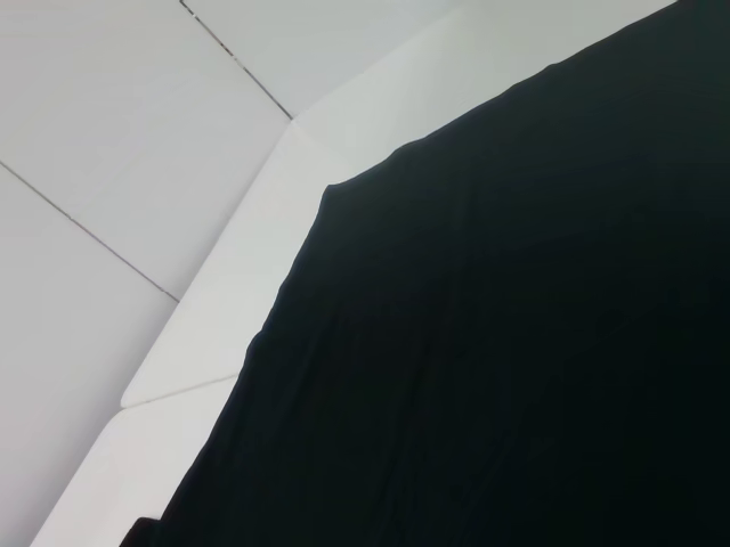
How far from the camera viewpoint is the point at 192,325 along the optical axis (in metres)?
0.85

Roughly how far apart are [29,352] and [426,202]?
0.53 metres

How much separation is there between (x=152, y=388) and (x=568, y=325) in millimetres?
558

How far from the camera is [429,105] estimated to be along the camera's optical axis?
771mm

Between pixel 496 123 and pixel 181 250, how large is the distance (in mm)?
548

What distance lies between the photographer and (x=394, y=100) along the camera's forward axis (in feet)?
2.84

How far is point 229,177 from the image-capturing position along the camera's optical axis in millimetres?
1060

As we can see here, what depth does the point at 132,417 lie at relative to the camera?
786 millimetres

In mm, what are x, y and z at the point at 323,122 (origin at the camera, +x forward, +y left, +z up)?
(1014, 71, 224)

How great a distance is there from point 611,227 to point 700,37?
0.591ft

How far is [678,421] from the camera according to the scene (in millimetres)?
306

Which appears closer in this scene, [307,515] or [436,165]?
[307,515]

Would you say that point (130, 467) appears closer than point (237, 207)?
Yes

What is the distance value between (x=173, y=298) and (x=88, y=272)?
122 mm

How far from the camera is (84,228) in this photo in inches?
36.17

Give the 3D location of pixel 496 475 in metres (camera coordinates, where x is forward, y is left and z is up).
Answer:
(0.356, -0.064, -0.103)

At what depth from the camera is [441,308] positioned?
491 millimetres

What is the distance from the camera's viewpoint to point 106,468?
736 millimetres

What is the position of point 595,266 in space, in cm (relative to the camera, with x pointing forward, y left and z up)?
(41.0, -13.2, 0.5)

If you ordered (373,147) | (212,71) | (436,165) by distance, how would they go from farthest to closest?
(212,71) → (373,147) → (436,165)

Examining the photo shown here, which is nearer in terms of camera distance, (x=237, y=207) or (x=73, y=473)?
(x=73, y=473)

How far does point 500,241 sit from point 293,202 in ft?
1.41

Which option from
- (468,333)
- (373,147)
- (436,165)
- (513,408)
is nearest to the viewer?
(513,408)
